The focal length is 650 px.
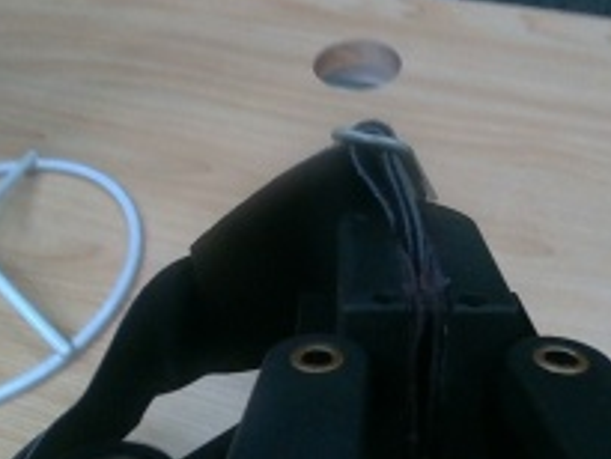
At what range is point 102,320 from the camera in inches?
10.14

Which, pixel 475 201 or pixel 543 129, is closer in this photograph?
pixel 475 201

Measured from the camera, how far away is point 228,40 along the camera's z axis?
39.5 centimetres

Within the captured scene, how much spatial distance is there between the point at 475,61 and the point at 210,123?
5.95 inches

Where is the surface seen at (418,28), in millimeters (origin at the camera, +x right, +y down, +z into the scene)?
(68, -121, 386)

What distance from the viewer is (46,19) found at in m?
0.43

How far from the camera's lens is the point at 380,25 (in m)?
0.39

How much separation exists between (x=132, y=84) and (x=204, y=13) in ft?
0.27

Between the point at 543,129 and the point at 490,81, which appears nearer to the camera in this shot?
the point at 543,129

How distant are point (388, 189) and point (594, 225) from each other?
7.54 inches

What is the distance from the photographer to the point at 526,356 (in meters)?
0.07

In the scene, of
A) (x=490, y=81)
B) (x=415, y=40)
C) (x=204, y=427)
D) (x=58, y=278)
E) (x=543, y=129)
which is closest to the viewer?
(x=204, y=427)

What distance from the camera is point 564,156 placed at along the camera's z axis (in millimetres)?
304

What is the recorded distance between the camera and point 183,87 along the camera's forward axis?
36.6cm

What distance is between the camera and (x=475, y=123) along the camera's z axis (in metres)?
0.33

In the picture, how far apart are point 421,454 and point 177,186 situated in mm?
246

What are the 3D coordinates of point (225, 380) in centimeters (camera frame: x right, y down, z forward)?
(-2.9, 5.6, 24.2)

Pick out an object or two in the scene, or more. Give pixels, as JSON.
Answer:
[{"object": "band", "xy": [391, 192]}]
